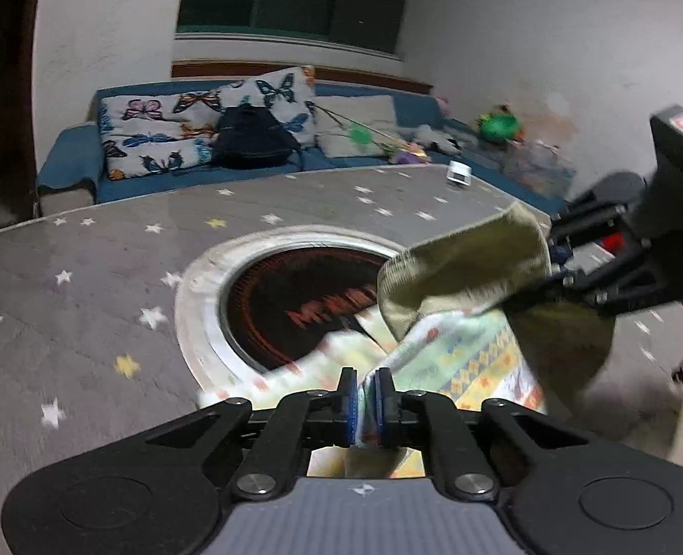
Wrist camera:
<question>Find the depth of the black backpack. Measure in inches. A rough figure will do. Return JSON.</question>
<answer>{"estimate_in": 61}</answer>
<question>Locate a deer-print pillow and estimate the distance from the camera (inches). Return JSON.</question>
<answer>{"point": null, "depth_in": null}</answer>
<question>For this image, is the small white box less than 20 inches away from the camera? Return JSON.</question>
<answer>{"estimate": false}</answer>
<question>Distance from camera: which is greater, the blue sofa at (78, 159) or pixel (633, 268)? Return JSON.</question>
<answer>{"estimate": "blue sofa at (78, 159)"}</answer>
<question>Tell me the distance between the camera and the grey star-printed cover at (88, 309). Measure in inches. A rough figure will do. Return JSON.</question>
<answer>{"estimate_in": 11}</answer>
